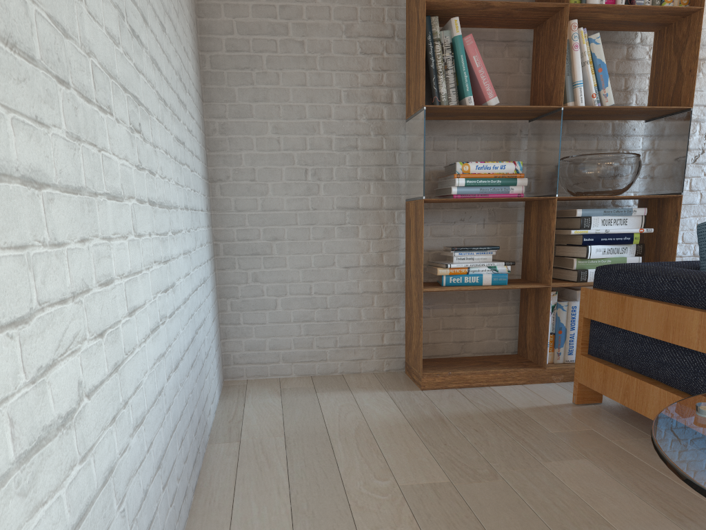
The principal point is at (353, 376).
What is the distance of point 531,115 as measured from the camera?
2994 mm

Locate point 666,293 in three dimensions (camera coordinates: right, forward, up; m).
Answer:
(1.11, 2.13, 0.30)

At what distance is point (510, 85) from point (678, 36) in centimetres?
80

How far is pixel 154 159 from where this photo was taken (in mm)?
1531

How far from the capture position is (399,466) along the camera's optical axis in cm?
211

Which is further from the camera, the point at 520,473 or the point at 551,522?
the point at 520,473

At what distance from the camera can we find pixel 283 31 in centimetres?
292

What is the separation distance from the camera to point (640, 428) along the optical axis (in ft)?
7.97

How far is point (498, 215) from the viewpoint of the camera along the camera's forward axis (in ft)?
10.8

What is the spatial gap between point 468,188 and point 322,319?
3.34 feet

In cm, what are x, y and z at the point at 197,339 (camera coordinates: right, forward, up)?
(-57, 222, 14)

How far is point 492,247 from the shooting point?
303 centimetres

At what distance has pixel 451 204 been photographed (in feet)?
10.6

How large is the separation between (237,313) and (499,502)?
6.21 feet

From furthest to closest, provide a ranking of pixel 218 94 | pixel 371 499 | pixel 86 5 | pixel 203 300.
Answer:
pixel 218 94
pixel 203 300
pixel 371 499
pixel 86 5

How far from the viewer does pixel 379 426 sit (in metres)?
2.52

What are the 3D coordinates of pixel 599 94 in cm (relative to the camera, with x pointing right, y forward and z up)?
(118, 288, 135)

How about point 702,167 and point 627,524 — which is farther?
point 702,167

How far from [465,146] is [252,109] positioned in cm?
111

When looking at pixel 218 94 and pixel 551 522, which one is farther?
pixel 218 94

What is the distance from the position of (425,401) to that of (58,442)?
2.22 m

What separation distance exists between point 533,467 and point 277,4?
246cm

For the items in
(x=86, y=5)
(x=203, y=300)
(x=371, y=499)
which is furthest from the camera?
(x=203, y=300)
